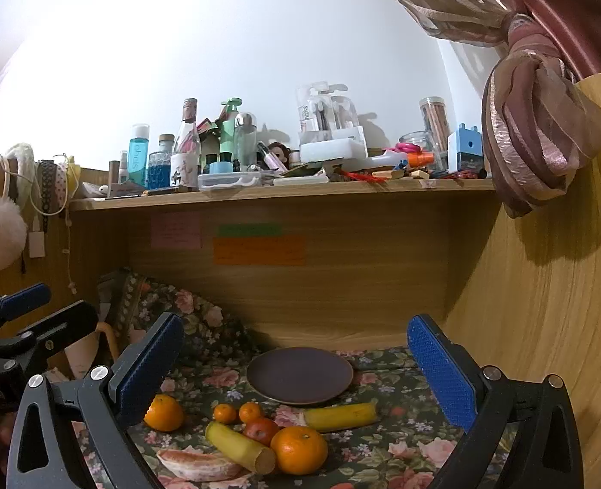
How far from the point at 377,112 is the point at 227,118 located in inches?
12.60

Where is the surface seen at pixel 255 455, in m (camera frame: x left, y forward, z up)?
(0.046, 0.211, -0.221)

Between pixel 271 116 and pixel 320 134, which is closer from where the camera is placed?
pixel 320 134

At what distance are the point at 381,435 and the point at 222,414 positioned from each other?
22.9 centimetres

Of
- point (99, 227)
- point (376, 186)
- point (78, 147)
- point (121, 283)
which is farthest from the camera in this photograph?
point (78, 147)

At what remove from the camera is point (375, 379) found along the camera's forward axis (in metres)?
0.436

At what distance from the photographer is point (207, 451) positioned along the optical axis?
0.253m

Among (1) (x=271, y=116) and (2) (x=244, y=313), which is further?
(2) (x=244, y=313)

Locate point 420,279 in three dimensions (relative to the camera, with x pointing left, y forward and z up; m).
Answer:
(-0.259, 0.528, -0.075)

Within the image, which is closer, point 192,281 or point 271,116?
point 271,116

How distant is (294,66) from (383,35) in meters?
0.247

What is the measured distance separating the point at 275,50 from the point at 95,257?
25.53 inches

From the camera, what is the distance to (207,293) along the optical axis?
0.592 meters

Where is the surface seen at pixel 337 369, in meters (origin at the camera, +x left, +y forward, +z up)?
(-0.072, 0.463, -0.238)

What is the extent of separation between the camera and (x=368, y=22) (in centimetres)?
48.1

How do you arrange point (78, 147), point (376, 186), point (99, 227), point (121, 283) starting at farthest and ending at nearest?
1. point (78, 147)
2. point (99, 227)
3. point (121, 283)
4. point (376, 186)

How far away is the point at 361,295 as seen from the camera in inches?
21.61

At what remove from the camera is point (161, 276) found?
23.77 inches

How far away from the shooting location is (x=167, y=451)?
0.749 ft

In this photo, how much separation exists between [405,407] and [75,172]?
0.744m

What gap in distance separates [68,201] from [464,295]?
0.774 metres

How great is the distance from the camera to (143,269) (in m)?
0.609

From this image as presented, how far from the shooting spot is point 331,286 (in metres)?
0.555
